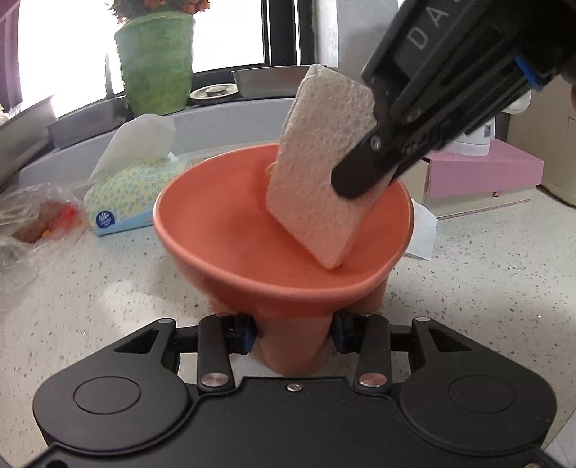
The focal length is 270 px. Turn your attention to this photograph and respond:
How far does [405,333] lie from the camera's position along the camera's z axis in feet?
0.281

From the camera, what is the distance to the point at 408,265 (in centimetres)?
20.3

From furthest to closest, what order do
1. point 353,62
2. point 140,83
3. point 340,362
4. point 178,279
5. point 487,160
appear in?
point 353,62 → point 140,83 → point 487,160 → point 178,279 → point 340,362

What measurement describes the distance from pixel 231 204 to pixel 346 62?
0.929 feet

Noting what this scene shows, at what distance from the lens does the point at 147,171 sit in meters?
0.255

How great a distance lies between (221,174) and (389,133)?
0.128 meters

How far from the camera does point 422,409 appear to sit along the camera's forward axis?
0.149ft

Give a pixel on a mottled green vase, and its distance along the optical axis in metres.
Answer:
[157, 61], 0.262 metres

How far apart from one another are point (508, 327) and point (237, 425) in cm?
19.1

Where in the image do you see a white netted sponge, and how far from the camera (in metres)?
(320, 169), 0.138 metres

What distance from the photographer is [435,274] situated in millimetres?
192

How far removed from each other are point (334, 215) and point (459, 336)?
0.287ft

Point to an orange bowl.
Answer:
[223, 230]

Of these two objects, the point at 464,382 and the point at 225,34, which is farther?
the point at 225,34

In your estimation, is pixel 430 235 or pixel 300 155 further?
pixel 430 235

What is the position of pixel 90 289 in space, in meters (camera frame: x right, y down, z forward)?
(-0.182, 0.048, 0.185)

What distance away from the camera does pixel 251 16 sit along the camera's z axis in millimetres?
404

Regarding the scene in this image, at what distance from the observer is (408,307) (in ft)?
0.550

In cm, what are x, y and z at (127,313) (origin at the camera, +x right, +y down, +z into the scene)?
(-12.6, 5.8, 16.7)

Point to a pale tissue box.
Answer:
[133,194]

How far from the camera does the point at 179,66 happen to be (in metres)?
0.288

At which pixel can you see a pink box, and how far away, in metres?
[482, 173], 0.236 metres
